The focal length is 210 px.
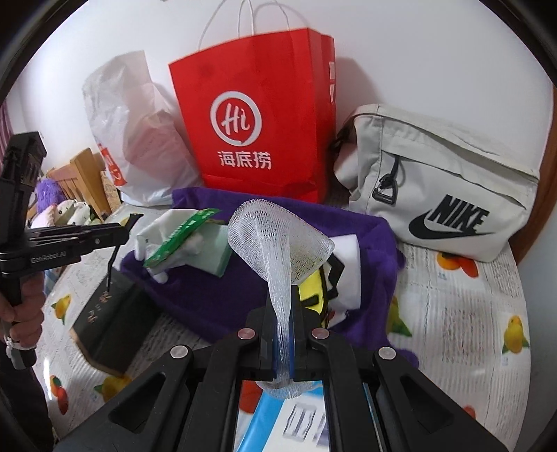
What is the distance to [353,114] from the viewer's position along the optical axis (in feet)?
0.800

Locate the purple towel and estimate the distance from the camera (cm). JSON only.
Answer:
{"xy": [223, 295], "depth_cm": 24.7}

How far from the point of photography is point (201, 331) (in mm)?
195

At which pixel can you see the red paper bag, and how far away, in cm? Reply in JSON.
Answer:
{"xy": [258, 122], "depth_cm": 25.3}

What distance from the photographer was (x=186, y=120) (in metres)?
0.292

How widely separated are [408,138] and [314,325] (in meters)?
0.241

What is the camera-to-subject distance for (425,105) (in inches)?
9.71

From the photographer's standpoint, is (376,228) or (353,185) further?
(353,185)

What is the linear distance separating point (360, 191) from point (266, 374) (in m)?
0.276

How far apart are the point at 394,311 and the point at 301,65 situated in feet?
0.991

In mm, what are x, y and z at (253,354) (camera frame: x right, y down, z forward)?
(-11, 43, 69)

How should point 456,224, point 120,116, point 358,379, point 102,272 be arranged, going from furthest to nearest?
point 102,272 > point 120,116 > point 456,224 > point 358,379

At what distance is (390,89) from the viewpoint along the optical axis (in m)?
0.256

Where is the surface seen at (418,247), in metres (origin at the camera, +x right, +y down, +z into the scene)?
(0.204, 0.016, 0.277)

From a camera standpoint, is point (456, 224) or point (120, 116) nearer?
point (456, 224)

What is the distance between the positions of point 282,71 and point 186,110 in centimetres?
17.7

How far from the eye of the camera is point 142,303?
200 mm

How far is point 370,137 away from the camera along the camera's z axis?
236 millimetres

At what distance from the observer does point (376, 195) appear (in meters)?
0.258
